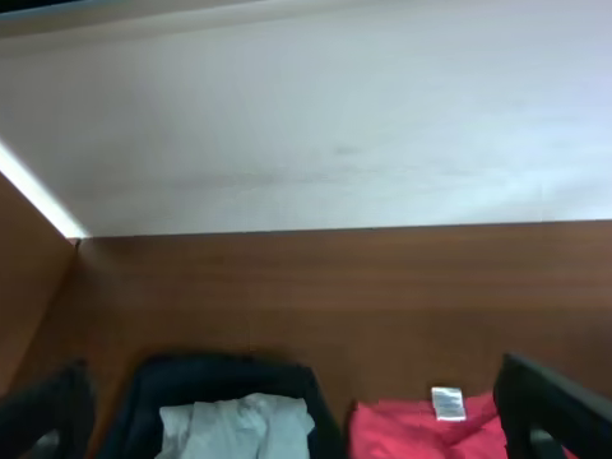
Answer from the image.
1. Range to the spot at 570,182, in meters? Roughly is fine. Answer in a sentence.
The spot at 570,182 is at a depth of 0.59 meters.
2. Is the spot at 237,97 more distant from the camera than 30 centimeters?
Yes
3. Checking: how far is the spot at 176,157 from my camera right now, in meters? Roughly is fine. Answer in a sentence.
The camera sees the spot at 176,157 at a depth of 0.60 meters.
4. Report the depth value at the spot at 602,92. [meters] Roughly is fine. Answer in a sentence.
In camera coordinates, the spot at 602,92 has a depth of 0.48 meters.
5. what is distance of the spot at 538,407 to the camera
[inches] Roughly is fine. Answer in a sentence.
The camera sees the spot at 538,407 at a depth of 3 inches.
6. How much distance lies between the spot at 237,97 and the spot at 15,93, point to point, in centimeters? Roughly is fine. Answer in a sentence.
The spot at 237,97 and the spot at 15,93 sit about 30 centimeters from each other.
